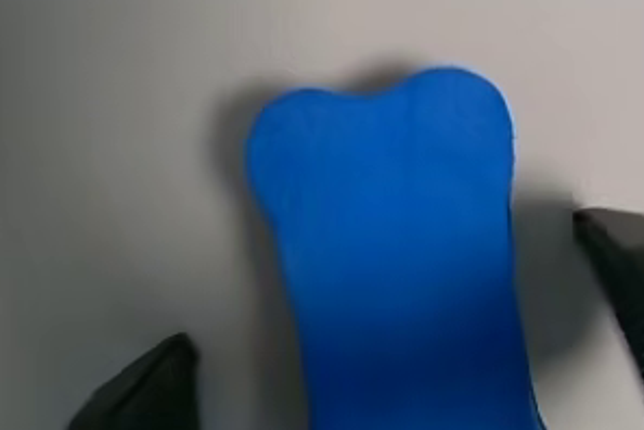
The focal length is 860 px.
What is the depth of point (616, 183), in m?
0.144
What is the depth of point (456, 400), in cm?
12.7
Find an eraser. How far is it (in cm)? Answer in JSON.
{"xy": [406, 355], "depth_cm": 12.6}
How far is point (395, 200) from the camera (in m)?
0.125
